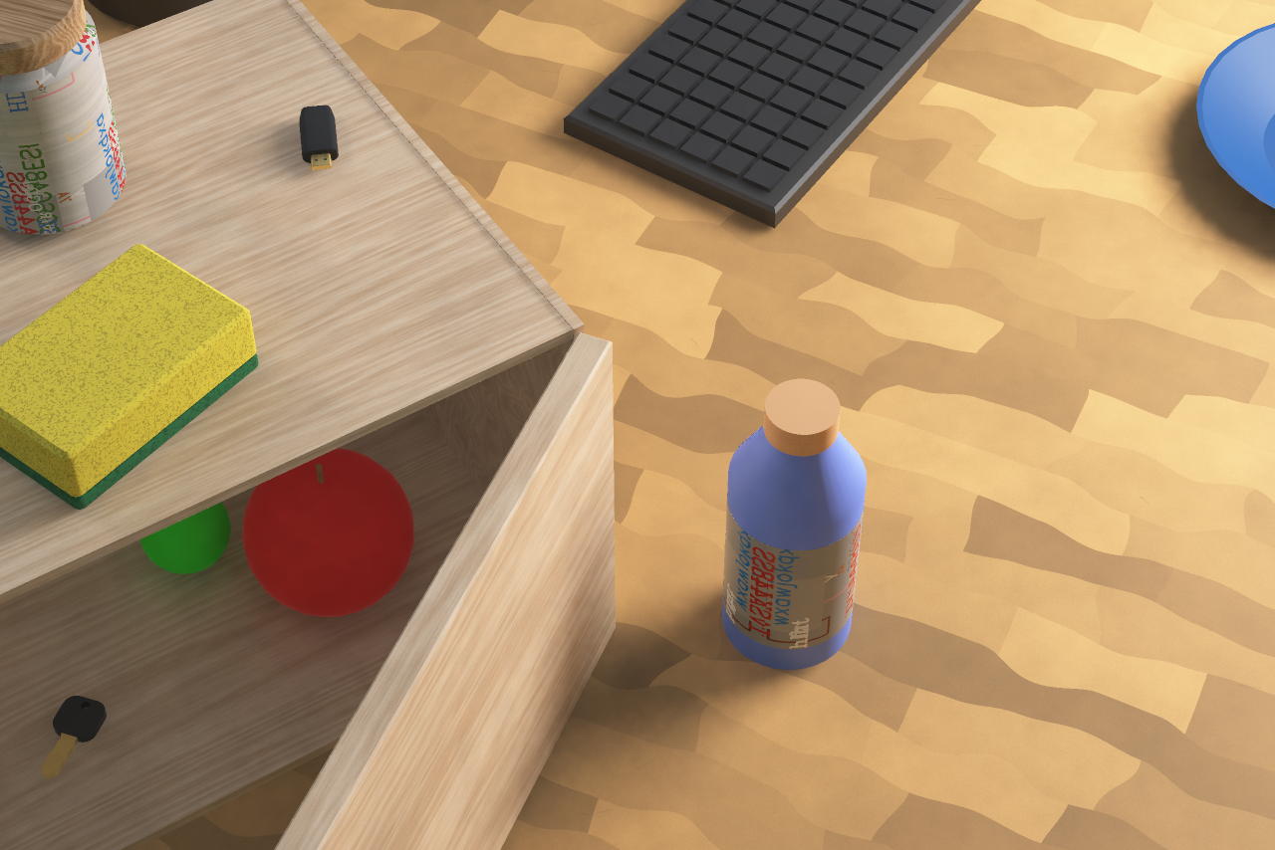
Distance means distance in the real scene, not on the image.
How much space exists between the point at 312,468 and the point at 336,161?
0.133m

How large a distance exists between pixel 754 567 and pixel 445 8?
47.6 centimetres

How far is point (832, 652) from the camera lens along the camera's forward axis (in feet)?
3.467

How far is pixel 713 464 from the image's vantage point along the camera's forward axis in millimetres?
1132

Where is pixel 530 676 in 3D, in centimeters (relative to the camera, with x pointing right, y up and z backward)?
(-4.2, -9.9, -95.8)

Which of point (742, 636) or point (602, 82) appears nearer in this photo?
point (742, 636)

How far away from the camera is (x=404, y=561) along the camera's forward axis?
1.047 meters

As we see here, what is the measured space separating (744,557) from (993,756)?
0.136m

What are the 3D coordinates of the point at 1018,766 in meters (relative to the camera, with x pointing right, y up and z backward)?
(0.160, -0.143, -1.021)

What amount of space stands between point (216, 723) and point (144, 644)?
5.5 cm

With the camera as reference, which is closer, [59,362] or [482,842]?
[59,362]

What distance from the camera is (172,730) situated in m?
1.028

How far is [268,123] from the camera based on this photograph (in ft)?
3.320

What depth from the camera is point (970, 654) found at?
3.477 ft

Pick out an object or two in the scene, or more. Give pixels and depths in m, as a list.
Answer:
- sponge (117, 373): 0.877 m
- bottle (793, 531): 0.984 m

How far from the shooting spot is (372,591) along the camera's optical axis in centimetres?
103.7

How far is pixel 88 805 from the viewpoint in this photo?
3.290 feet
